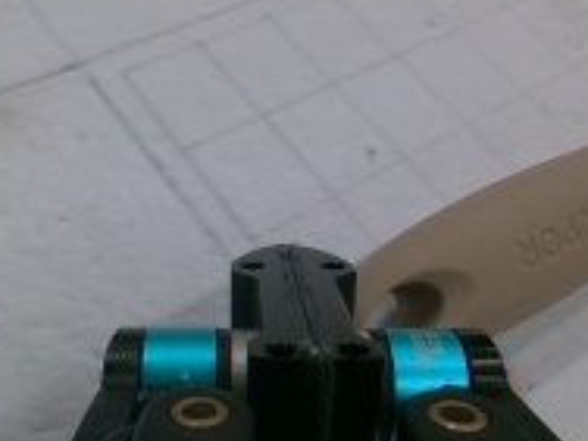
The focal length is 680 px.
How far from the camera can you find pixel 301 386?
0.246 ft

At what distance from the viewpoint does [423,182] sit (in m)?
0.144

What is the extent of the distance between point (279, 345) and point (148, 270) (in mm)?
49

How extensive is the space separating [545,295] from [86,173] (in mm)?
87

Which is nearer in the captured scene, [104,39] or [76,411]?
[76,411]

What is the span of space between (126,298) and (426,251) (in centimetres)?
5.1

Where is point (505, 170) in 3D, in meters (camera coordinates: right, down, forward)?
(0.044, -0.010, 0.152)

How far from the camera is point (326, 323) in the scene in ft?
0.269

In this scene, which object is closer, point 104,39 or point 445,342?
point 445,342

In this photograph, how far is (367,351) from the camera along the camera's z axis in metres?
0.077

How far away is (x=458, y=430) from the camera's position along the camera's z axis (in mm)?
68

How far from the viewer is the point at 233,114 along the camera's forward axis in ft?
0.474

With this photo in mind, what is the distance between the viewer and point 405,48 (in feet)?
0.550

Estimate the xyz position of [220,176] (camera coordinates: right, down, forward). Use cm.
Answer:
(-1.5, -0.8, 13.4)

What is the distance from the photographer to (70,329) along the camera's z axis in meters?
0.110

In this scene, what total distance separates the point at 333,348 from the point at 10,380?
0.057 metres

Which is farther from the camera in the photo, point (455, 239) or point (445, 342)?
point (455, 239)

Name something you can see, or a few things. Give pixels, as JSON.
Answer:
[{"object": "spatula", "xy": [561, 220]}]
